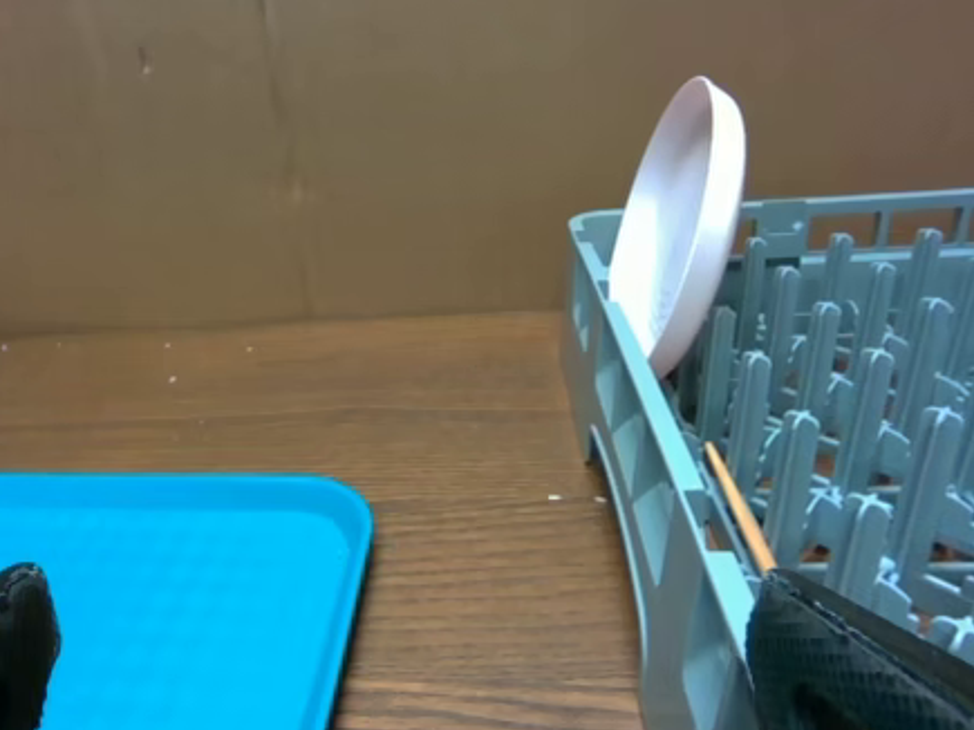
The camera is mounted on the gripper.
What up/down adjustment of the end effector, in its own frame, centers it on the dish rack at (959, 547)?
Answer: 14.2 cm down
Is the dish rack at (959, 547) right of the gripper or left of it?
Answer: right
